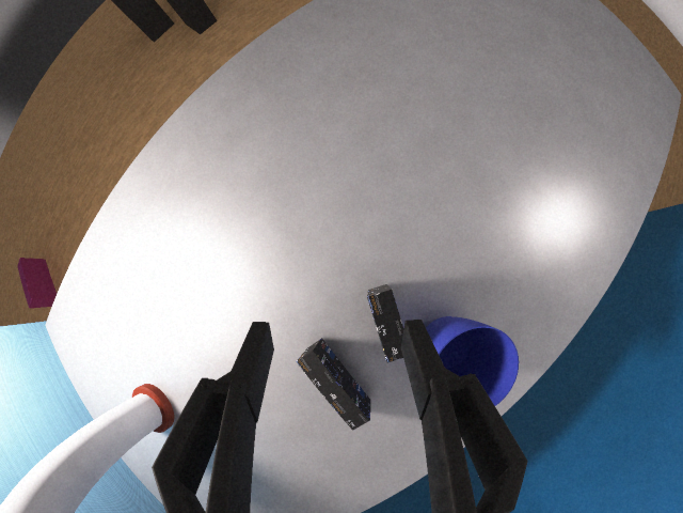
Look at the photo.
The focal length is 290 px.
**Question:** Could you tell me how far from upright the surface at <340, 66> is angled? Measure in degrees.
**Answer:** 90°

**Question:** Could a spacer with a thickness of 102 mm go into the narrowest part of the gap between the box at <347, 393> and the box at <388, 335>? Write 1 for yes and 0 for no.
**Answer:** 0

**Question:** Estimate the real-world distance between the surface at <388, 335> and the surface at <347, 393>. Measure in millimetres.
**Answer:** 96 mm

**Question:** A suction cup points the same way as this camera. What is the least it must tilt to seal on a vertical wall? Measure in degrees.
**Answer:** 83°

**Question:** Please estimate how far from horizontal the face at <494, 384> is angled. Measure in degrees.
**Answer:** 88°

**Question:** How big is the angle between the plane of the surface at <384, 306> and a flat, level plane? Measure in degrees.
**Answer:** 0°

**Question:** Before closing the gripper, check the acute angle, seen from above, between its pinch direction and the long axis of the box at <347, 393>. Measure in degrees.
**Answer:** 54°

